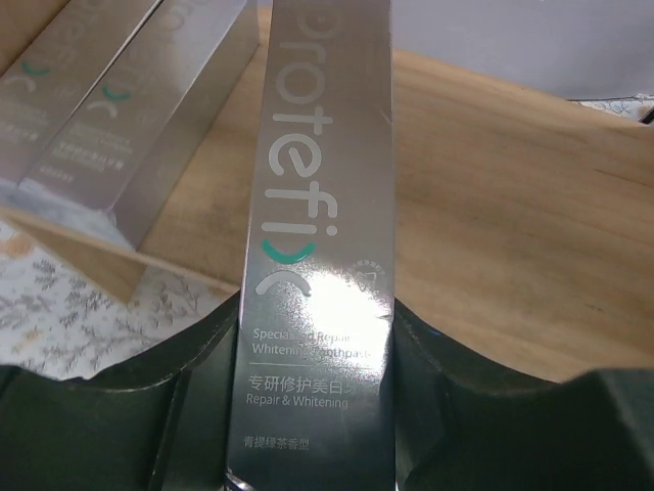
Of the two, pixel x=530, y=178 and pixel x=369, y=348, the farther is pixel x=530, y=178.
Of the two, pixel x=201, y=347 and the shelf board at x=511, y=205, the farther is the shelf board at x=511, y=205.
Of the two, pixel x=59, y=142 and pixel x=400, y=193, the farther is pixel x=400, y=193.
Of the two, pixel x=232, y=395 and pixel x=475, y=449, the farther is pixel x=232, y=395.
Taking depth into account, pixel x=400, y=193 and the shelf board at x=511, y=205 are 2.6 in apart.
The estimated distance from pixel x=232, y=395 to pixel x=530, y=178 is 8.7 in.
